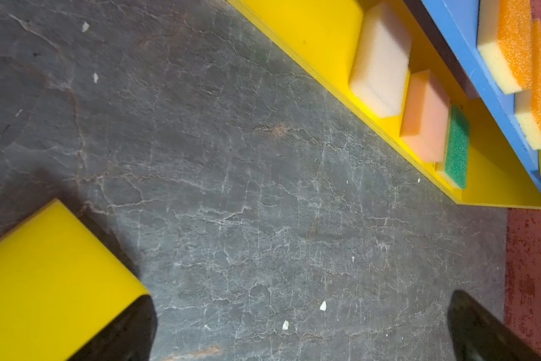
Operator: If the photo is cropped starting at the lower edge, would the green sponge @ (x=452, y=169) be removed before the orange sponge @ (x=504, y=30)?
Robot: yes
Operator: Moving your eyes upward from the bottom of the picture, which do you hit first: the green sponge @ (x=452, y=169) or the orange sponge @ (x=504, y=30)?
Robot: the green sponge
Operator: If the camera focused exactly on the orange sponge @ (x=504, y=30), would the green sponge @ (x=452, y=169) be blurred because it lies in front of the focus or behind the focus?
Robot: behind the focus
